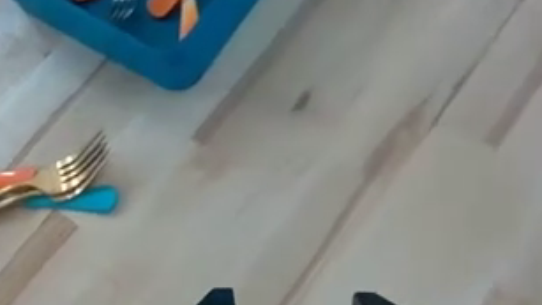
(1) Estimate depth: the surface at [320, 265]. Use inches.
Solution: 14.4
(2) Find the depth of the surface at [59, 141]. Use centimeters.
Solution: 40.4
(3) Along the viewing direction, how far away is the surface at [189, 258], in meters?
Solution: 0.369
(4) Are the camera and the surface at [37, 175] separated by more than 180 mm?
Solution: yes
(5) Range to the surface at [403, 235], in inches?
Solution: 14.7
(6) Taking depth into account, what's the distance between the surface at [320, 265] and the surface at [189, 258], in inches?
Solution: 3.4
